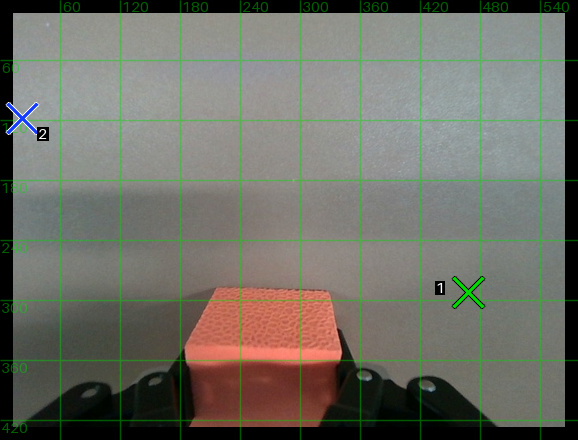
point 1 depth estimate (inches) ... 7.0
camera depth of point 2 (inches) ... 6.3
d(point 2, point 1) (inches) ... 9.5
